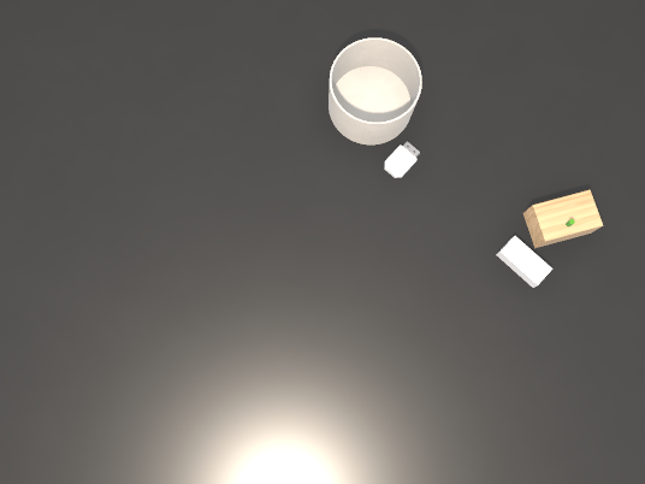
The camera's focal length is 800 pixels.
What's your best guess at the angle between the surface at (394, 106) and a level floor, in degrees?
0 degrees
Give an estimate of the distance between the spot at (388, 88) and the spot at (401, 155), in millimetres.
87 millimetres
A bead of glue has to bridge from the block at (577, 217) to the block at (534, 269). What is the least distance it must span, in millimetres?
11 millimetres
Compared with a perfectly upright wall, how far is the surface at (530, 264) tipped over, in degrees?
90 degrees
